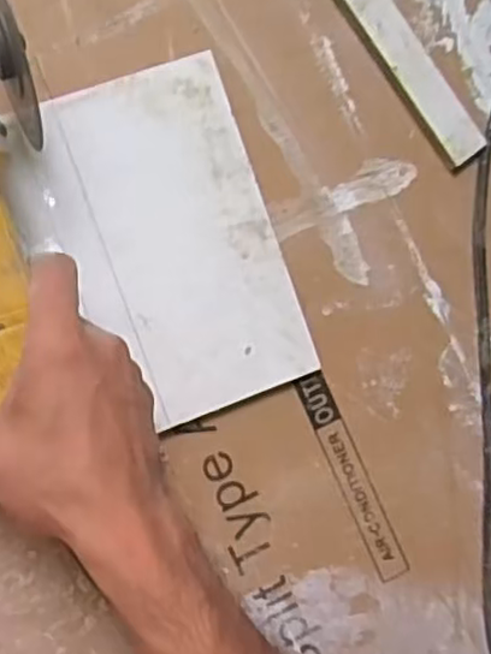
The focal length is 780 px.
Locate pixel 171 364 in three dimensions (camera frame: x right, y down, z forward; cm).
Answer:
(-4.5, 2.3, 45.4)

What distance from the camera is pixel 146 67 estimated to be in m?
0.47

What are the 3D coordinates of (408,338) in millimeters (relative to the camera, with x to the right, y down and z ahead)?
(98, 9, 511)

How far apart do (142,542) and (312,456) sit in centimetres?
18.2

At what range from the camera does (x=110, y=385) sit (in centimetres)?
35.4

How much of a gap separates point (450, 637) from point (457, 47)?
371 mm

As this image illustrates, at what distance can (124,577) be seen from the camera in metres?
0.32

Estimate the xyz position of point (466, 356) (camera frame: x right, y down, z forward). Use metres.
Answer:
(0.135, 0.021, 0.520)

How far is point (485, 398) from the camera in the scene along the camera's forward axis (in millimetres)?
521

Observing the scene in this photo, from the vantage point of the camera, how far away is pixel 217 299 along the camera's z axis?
0.47 metres

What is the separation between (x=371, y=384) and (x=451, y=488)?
0.09m

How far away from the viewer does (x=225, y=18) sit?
485 millimetres

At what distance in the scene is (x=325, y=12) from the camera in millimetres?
501

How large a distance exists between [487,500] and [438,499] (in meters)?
0.03

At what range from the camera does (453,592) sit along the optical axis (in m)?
0.51

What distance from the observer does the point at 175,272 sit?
46.1 centimetres

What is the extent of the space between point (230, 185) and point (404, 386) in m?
0.17
